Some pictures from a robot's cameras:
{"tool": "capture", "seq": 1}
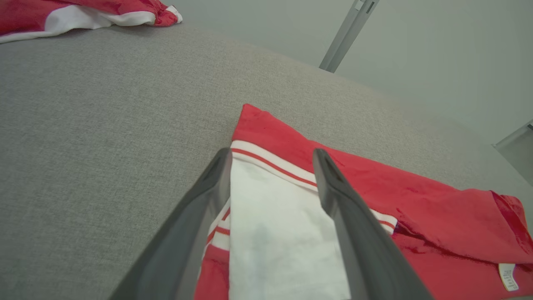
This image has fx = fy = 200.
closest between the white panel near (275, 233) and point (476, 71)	the white panel near (275, 233)
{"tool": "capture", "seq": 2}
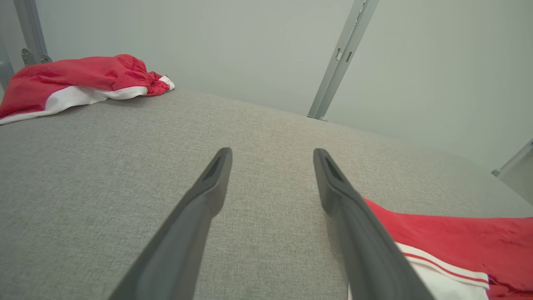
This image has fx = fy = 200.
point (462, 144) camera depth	33.8 inches
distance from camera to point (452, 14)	23.1 inches
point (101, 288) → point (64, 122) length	9.0 inches
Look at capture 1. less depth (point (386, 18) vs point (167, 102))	point (167, 102)
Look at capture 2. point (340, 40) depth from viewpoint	24.7 inches
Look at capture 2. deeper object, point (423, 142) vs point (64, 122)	point (423, 142)
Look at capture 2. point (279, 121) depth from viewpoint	16.2 inches
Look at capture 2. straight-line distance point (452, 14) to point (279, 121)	26.5 inches
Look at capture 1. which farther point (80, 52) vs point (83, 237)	point (80, 52)
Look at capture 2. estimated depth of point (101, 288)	5.5 inches
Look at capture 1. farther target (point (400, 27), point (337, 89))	point (400, 27)
